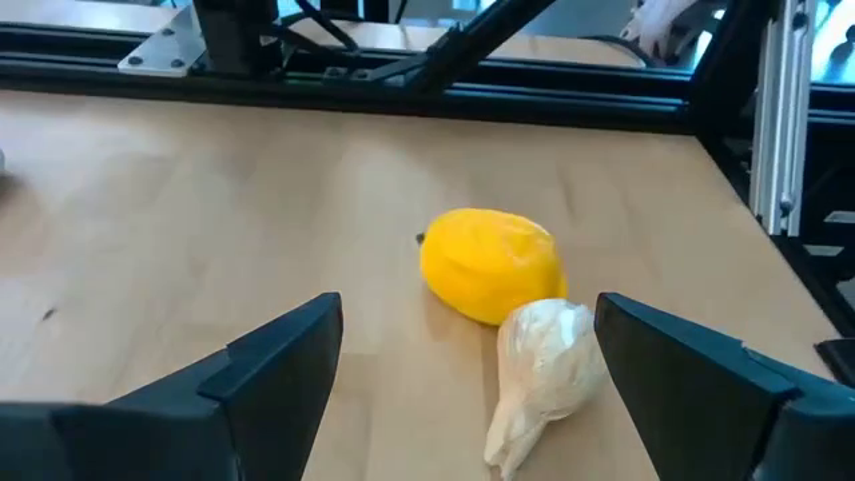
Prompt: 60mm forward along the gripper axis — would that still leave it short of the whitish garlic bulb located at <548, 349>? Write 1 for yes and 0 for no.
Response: 0

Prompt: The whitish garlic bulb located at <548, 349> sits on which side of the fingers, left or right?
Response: right

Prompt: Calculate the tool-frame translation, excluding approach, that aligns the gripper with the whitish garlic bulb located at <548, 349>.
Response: 32mm right / 34mm down

